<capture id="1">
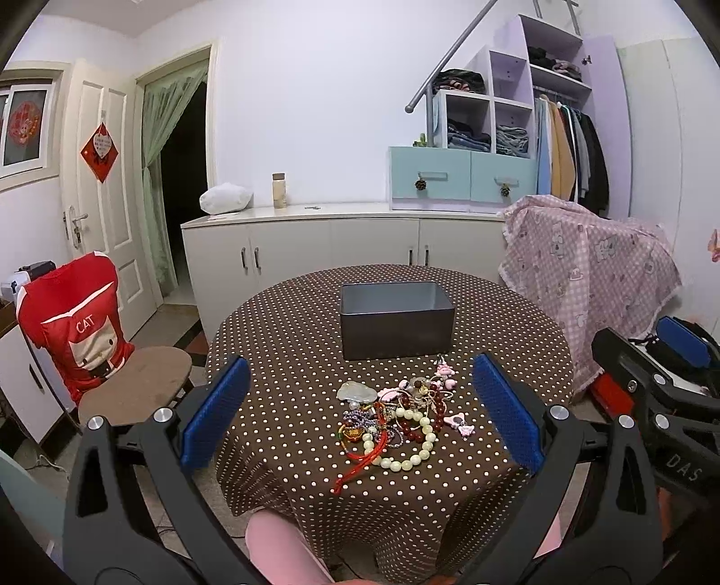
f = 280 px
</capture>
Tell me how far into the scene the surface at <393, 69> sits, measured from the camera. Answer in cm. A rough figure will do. 125 cm
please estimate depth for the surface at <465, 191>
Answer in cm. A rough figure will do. 116 cm
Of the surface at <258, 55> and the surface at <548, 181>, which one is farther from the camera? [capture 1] the surface at <258, 55>
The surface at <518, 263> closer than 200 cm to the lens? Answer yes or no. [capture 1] yes
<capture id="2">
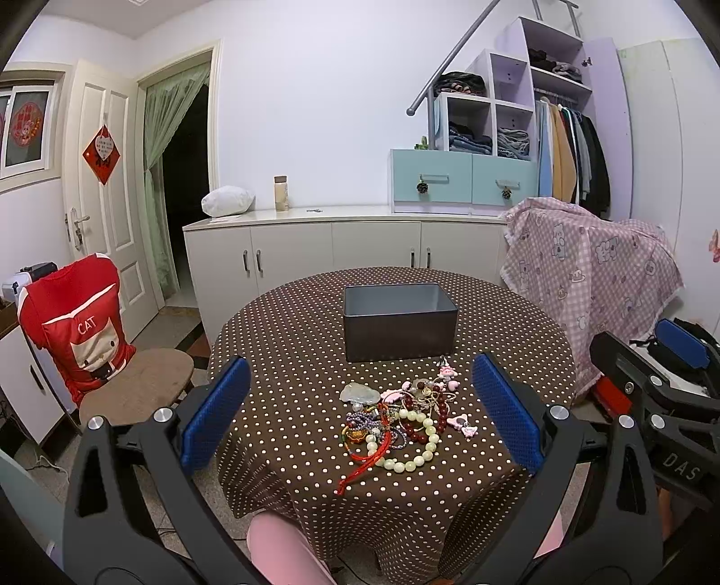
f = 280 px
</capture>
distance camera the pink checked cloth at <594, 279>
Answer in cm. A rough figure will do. 68 cm
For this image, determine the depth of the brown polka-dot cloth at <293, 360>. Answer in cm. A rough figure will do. 34 cm
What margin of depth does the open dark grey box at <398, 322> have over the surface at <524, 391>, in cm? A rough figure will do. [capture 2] 24 cm
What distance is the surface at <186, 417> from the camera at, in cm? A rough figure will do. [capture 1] 6 cm
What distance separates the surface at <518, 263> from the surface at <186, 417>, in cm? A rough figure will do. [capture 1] 127 cm
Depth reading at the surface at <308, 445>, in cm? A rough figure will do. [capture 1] 22 cm
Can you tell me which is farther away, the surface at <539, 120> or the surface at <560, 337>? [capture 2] the surface at <539, 120>
